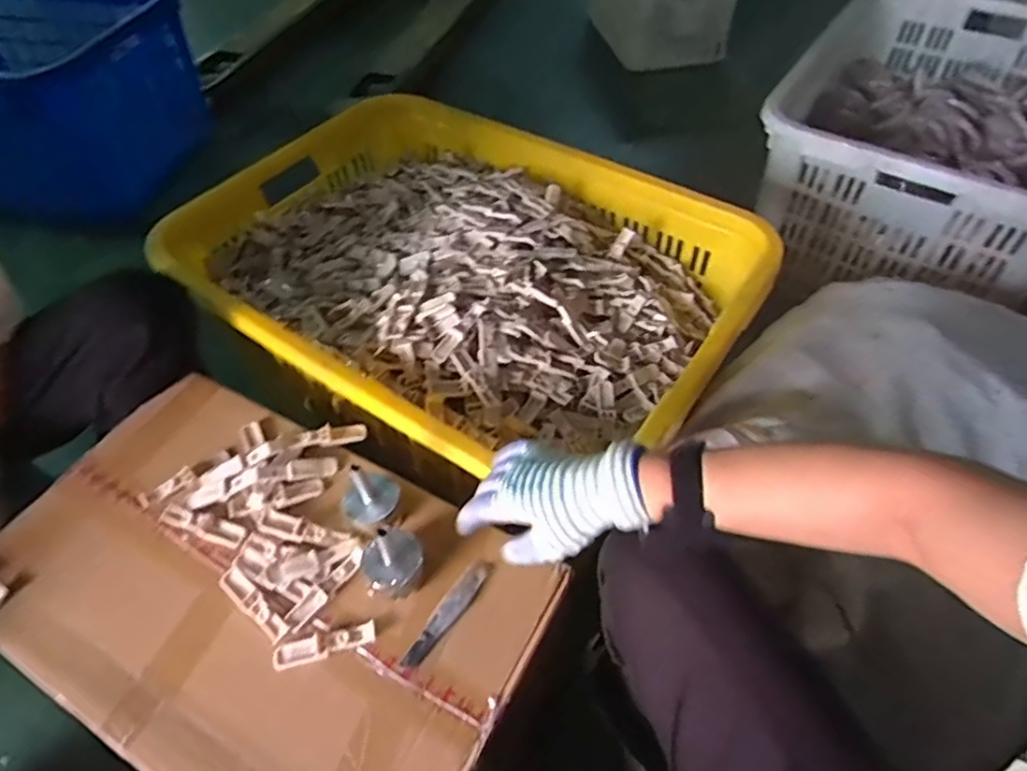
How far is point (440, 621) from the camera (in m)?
0.651
